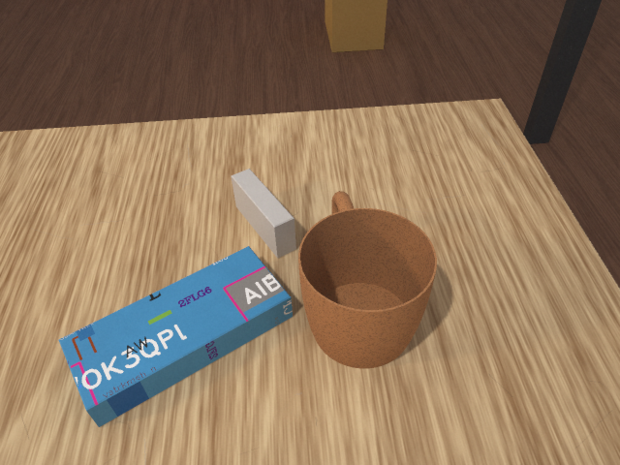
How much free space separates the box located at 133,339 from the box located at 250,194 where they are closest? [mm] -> 19mm
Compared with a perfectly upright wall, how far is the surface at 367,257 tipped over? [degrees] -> 6°
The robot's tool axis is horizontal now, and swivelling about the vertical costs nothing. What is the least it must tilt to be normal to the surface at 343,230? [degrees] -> 1°
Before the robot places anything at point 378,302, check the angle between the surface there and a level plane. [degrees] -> 0°
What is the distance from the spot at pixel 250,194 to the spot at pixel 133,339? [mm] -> 131mm
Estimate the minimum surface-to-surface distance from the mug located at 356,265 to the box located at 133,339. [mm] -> 9mm
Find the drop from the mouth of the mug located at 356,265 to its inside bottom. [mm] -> 64mm
